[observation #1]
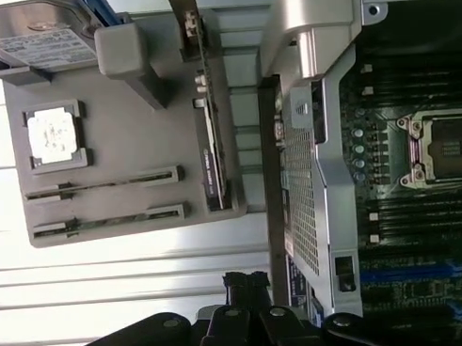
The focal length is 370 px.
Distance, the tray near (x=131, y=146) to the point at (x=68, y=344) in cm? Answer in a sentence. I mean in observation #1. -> The distance of the tray near (x=131, y=146) from the point at (x=68, y=344) is about 21.1 cm.
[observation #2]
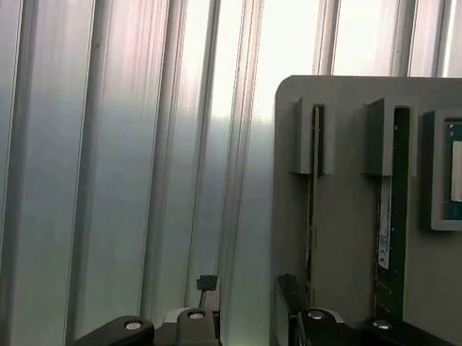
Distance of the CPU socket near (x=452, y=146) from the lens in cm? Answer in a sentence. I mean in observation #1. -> From where the picture was taken, the CPU socket near (x=452, y=146) is about 35.4 cm away.
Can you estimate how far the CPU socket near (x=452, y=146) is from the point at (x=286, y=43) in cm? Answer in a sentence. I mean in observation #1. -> The segment joining the point at (x=286, y=43) and the CPU socket near (x=452, y=146) has a length of 22.3 cm.
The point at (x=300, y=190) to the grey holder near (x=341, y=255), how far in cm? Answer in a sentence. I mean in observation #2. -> distance from the point at (x=300, y=190) to the grey holder near (x=341, y=255) is roughly 3.9 cm
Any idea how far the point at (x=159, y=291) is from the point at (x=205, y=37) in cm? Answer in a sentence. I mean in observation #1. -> A string stretched from the point at (x=159, y=291) to the point at (x=205, y=37) would measure 24.6 cm.
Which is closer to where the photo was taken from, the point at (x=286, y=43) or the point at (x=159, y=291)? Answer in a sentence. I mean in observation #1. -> From the camera's viewpoint, the closer of the point at (x=286, y=43) and the point at (x=159, y=291) is the point at (x=286, y=43).
